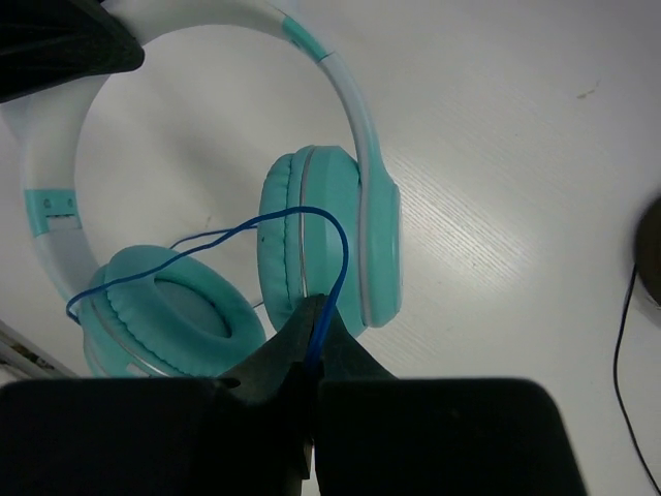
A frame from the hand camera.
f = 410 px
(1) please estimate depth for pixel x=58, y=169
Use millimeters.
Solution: 214 millimeters
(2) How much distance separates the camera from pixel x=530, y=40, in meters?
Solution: 0.395 meters
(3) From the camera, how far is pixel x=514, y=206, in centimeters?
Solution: 39.5 centimeters
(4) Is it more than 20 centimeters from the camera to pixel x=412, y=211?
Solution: yes
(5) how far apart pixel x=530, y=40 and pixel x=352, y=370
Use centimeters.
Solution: 43.2 centimeters
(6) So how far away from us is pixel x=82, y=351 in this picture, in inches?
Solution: 14.6 inches
